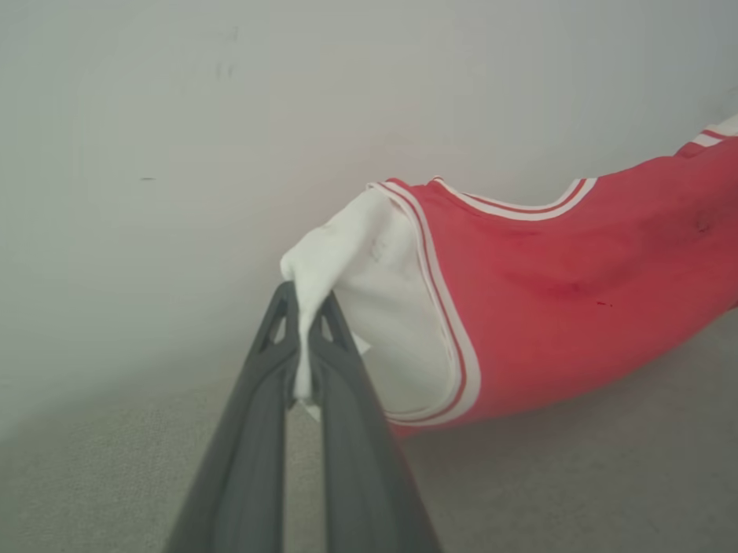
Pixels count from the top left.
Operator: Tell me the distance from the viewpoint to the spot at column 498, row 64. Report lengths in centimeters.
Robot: 44.4cm
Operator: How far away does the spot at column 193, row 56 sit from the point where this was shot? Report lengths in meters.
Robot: 0.355m
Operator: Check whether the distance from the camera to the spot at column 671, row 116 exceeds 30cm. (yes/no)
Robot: yes
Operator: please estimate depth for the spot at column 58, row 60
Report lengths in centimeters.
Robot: 32.1cm
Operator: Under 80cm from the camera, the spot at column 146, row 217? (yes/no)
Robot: yes
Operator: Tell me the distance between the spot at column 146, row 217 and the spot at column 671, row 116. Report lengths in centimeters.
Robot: 69.4cm
